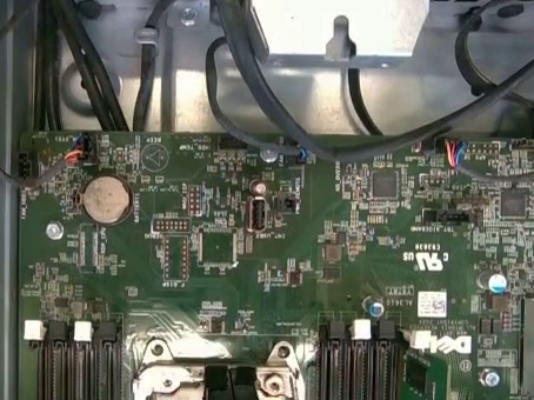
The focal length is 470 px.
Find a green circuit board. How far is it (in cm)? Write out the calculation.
Pixel: (206, 246)
Edge pixels: (20, 293), (522, 307)
Size in the image = √((522 − 20)² + (307 − 293)²) = 502 px
True size ≈ 22.5 cm
Distance from the camera = focal length × true size ÷ size in the image = 470 × 22.5 ÷ 502 = 21.1 cm
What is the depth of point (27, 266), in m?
0.207
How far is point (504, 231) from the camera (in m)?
0.207
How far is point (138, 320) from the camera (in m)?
0.207
